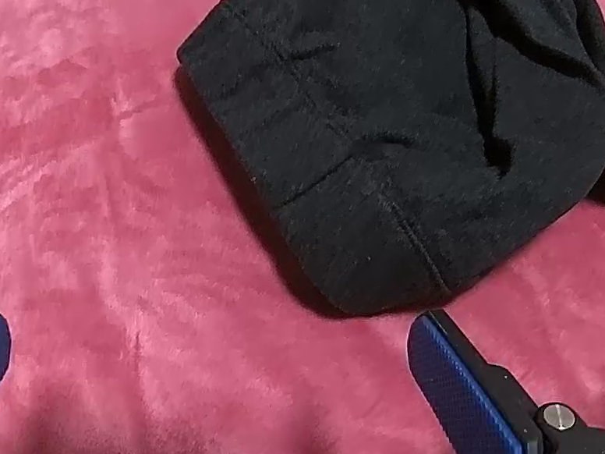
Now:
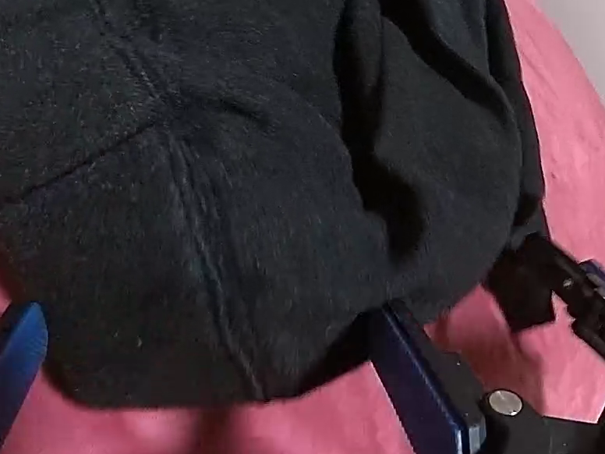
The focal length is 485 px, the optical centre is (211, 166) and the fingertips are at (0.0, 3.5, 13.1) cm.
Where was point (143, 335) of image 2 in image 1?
[368, 252]
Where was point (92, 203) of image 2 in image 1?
[328, 198]
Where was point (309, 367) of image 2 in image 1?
[469, 255]
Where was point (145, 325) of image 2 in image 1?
[366, 243]
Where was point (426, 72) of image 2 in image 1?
[532, 68]
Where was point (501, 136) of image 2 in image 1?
[595, 97]
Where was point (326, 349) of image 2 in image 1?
[472, 237]
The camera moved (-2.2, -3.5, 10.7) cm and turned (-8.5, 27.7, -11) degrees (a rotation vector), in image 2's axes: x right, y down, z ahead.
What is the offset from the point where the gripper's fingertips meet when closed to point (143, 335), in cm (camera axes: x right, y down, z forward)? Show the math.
In image 1: (368, 252)
Lens distortion: small
With the camera's turn undone = (368, 252) rotated by (8.5, -27.7, 11) degrees = (116, 182)
Shift in y = 182 - 335 = -153 px
Pixels from centre = 182 - 166 = 16 px
Depth = (focal length × move down - pixels from centre × move ahead) / shift = (485 × (-3.5) - 16 × 10.7) / (-153) = (-1697.5 - 171.2) / (-153) = -1868.7 / (-153) = 12.2 cm
Right of the camera ≈ -1.8 cm
Down from the camera ≈ 4.5 cm
From the fingertips = (right, down, depth) - fingertips = (-1.8, 4.5, 12.2) - (0.0, 3.5, 13.1) = (-1.8, 1.0, -0.9) cm
If I closed now, would that point be between the fingertips? yes
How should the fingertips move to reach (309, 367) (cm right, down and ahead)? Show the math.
In image 1: (469, 255)
Lens distortion: noticeable, but triangulation still works here
With the camera's turn undone = (469, 255) rotated by (8.5, -27.7, 11) degrees = (201, 196)
Shift in y = 196 - 367 = -171 px
Pixels from centre = 196 - 166 = 30 px
Depth = (focal length × move down - pixels from centre × move ahead) / shift = (485 × (-3.5) - 30 × 10.7) / (-171) = (-1697.5 - 321) / (-171) = -2018.5 / (-171) = 11.8 cm
Right of the camera ≈ 2.6 cm
Down from the camera ≈ 5.3 cm
From the fingertips = (right, down, depth) - fingertips = (2.6, 5.3, 11.8) - (0.0, 3.5, 13.1) = (2.6, 1.8, -1.3) cm
If I closed now, would that point be between the fingertips? maybe
